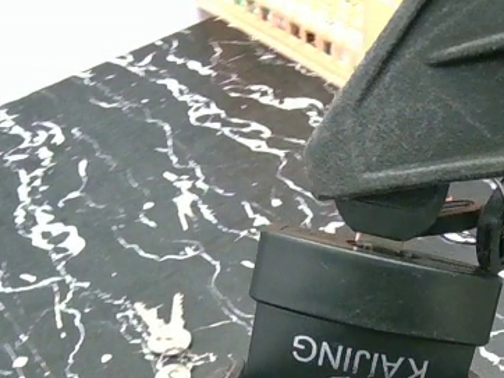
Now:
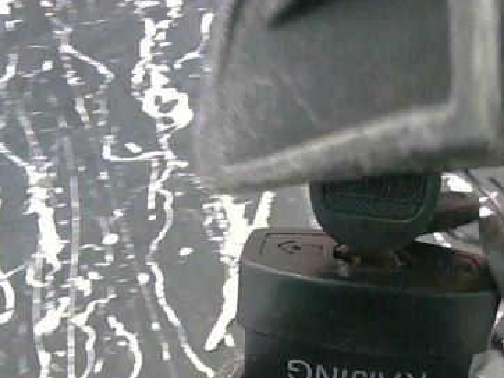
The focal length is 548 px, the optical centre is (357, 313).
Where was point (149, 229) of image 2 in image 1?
[62, 345]
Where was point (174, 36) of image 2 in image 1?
[52, 181]
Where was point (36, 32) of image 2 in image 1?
out of view
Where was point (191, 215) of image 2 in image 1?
[104, 326]
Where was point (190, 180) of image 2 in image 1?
[97, 297]
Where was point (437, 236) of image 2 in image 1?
hidden
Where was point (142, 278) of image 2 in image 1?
out of view
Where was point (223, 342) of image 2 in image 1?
out of view
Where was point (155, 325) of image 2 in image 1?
out of view
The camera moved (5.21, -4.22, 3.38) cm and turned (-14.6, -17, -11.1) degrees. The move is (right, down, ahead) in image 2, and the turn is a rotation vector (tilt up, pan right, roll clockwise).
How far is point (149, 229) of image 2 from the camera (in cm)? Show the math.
Same point in image 1: (62, 345)
Lens distortion: small
Without the rotation = (62, 345) rotated by (14.6, 17, 11.1) degrees = (255, 169)
Disparity in x = 255 − 149 = 106 px
Pixels from centre = 255 − 357 = -102 px
Depth = (focal length × move right − pixels from centre × move ahead) ÷ disparity = (548 × 5.21 − (-102) × 3.38) ÷ 106 = (2855.08 − (-344.76)) ÷ 106 = 3199.84 ÷ 106 = 30.2 cm
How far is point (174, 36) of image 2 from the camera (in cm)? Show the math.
Same point in image 1: (52, 181)
Lens distortion: small
Without the rotation = (52, 181) rotated by (14.6, 17, 11.1) degrees = (262, 1)
Disparity in x = 262 − 174 = 88 px
Pixels from centre = 262 − 357 = -95 px
Depth = (focal length × move right − pixels from centre × move ahead) ÷ disparity = (548 × 5.21 − (-95) × 3.38) ÷ 88 = (2855.08 − (-321.1)) ÷ 88 = 3176.18 ÷ 88 = 36.1 cm
